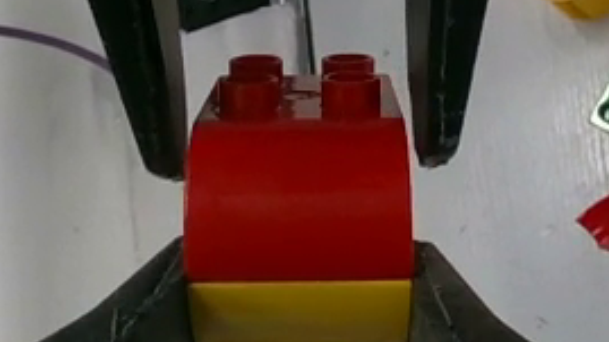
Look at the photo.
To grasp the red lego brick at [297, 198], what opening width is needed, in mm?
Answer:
Maybe 32 millimetres.
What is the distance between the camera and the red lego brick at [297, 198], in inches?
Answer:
Close to 5 inches.
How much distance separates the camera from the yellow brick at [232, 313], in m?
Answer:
0.13 metres or so.
